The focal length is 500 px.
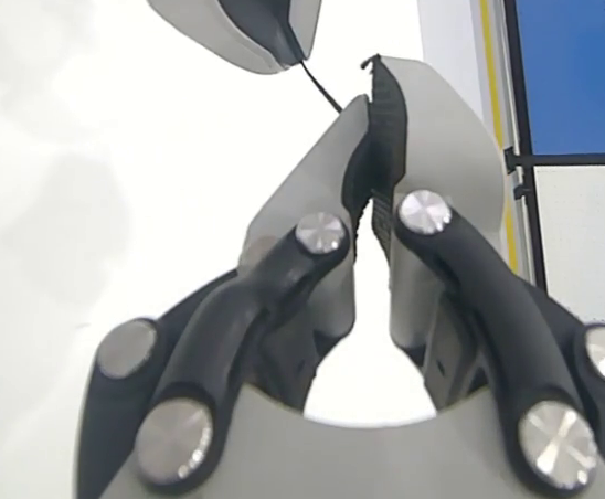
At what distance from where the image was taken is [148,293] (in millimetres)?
328

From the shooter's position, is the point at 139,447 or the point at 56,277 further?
the point at 56,277

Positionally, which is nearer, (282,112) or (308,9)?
(308,9)

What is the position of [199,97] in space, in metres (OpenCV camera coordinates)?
(-0.065, -0.098, 0.319)

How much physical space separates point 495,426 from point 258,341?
0.111ft

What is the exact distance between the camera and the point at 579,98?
1609 mm

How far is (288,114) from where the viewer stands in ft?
1.208

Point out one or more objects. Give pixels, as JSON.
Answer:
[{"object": "thin black zip tie", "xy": [320, 88]}]

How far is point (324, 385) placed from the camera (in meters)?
0.443

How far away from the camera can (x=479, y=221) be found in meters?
0.096

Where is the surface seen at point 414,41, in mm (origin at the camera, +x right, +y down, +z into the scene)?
(110, -206, 453)

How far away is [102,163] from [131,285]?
0.071 meters

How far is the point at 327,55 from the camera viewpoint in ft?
1.255

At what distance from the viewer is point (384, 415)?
50.4 cm

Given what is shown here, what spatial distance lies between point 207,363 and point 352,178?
4.9 cm

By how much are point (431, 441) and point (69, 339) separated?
0.272 meters

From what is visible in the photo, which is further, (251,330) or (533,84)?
(533,84)

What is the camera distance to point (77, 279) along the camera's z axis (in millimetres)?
300
